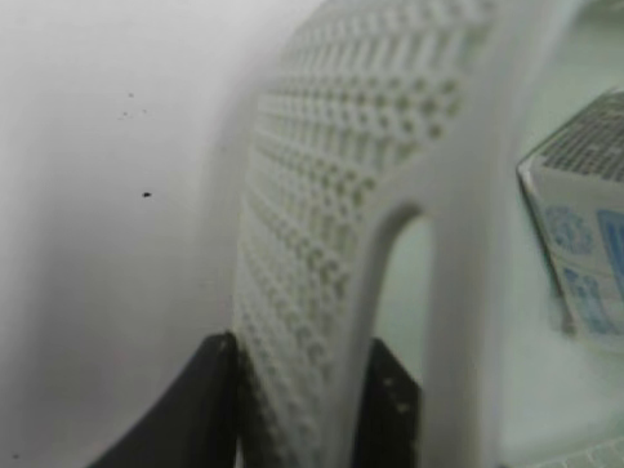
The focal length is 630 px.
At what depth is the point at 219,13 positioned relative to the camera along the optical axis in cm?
17.6

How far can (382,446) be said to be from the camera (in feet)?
0.296

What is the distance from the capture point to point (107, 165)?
0.565 feet

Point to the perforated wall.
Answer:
(343, 156)

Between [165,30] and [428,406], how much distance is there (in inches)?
4.95

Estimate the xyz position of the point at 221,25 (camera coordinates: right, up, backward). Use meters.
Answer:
(-0.026, 0.059, -0.177)

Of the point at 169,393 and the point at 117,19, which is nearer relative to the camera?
the point at 169,393

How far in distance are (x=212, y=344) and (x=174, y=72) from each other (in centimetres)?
9.2

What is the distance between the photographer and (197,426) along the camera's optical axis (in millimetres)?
85

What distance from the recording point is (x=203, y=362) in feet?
0.340

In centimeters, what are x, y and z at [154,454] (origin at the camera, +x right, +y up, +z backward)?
(-1.9, -2.7, -7.8)

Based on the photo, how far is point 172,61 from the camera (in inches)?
6.84

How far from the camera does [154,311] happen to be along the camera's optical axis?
0.618 ft

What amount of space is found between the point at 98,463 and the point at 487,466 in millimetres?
47

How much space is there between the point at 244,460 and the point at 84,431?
0.334 ft

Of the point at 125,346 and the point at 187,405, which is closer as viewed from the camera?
the point at 187,405

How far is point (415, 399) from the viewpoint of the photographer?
3.72 inches
